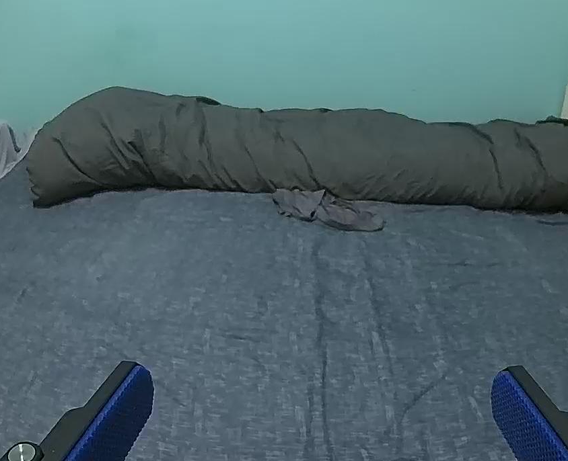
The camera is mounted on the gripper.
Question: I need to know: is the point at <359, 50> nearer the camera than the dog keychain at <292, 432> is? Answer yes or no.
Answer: No dog keychain in view.

Question: Point to the blue bed sheet, then give the depth in centimeters.
Answer: <320, 356>, 62 centimeters

